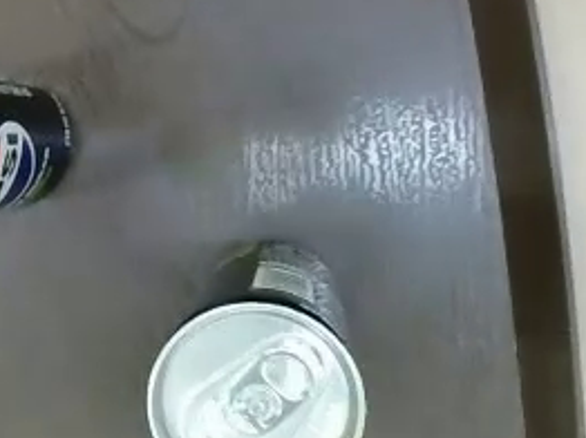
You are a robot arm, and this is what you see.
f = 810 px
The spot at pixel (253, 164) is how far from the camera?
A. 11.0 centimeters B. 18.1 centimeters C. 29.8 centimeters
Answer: C.
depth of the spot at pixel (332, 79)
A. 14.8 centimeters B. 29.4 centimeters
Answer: B.
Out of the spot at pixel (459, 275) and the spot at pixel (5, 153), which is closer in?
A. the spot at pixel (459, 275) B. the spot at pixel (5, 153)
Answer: B.
